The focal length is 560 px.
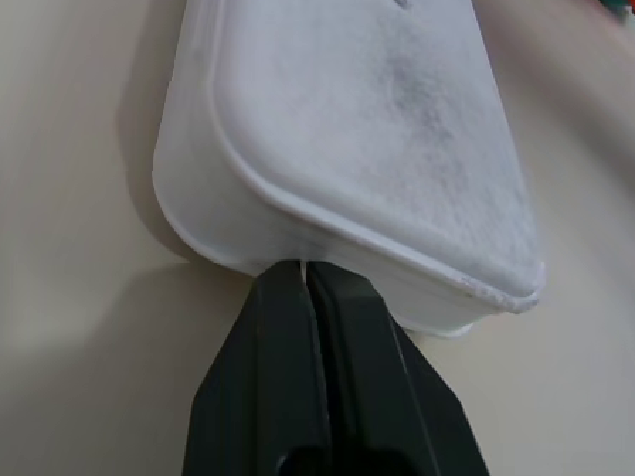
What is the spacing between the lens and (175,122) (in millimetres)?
92

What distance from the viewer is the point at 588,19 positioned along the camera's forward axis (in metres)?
0.432

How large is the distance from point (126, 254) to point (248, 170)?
0.099 feet

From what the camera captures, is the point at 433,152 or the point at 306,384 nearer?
the point at 306,384

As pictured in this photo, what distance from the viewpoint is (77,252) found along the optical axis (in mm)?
91

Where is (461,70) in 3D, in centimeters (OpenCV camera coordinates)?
(3.5, -4.1, 14.1)

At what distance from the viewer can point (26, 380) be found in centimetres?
7.8

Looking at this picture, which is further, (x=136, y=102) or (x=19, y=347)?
(x=136, y=102)

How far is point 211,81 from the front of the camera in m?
0.085

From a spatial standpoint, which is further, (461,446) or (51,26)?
(51,26)

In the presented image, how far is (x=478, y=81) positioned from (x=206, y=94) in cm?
8.5

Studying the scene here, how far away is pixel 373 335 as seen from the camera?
0.070 meters

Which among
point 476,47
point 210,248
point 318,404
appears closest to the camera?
point 318,404

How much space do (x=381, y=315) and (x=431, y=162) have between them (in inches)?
1.89

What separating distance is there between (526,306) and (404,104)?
0.158ft

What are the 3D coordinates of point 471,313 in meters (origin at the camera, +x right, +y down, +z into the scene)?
(0.031, 0.016, 0.117)

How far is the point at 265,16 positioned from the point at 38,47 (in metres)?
0.045

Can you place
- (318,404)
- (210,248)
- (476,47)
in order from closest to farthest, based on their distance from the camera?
1. (318,404)
2. (210,248)
3. (476,47)

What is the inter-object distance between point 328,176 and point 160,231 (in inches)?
1.40

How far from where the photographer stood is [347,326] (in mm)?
70

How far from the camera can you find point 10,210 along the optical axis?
0.284 ft

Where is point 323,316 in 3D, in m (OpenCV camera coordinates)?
(0.001, 0.010, 0.074)

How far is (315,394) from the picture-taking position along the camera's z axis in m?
0.062
